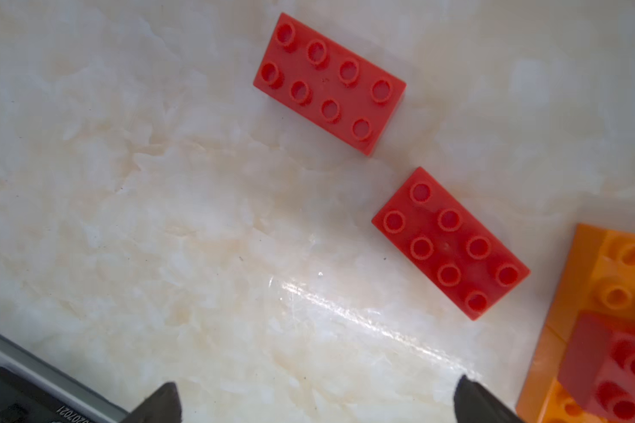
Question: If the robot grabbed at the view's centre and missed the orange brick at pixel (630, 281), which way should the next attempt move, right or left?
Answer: Right

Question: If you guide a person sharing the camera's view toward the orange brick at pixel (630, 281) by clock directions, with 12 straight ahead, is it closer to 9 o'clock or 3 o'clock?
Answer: 3 o'clock

